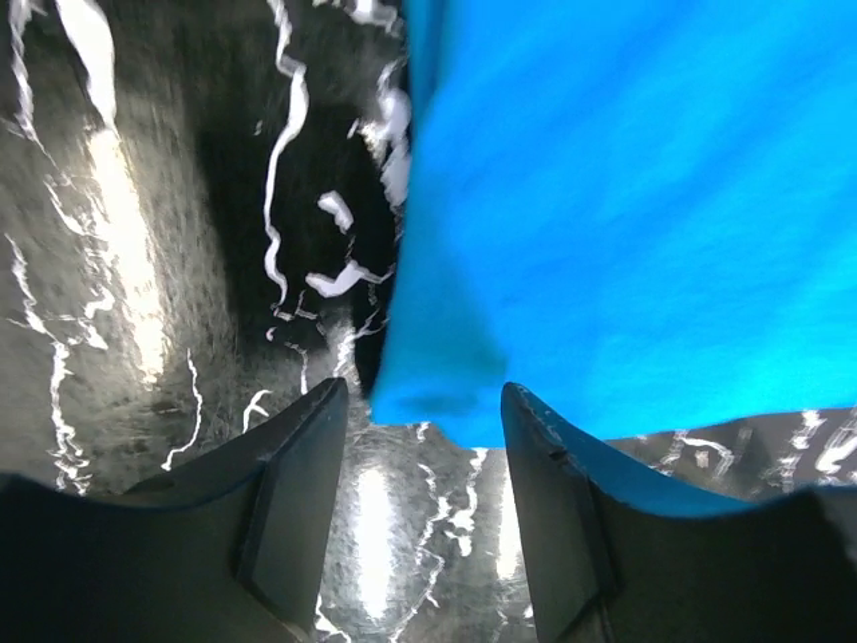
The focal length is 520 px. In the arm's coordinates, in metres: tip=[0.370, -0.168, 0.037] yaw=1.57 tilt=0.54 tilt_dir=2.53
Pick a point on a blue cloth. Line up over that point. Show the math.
Blue cloth: pixel (630, 247)
Where the gripper would land: (413, 376)
Gap right in the picture ~ 0.062 m
Gap up in the picture ~ 0.039 m
Picture right, in the arm's axes = (cos(yaw), sin(yaw)) = (cos(1.57), sin(1.57)) = (0.001, 1.000)
Picture up, in the arm's axes = (-sin(yaw), cos(yaw)) = (-1.000, 0.001)
Move = gap right * picture right + gap up * picture up = 0.062 * (0.001, 1.000) + 0.039 * (-1.000, 0.001) = (-0.039, 0.062) m
Goal = tip + move = (0.370, -0.168) + (-0.039, 0.062) = (0.331, -0.106) m
Distance to move = sqrt((-0.039)**2 + 0.062**2) = 0.073 m
Lined up already (within 0.02 m)? 0.073 >= 0.02, so no
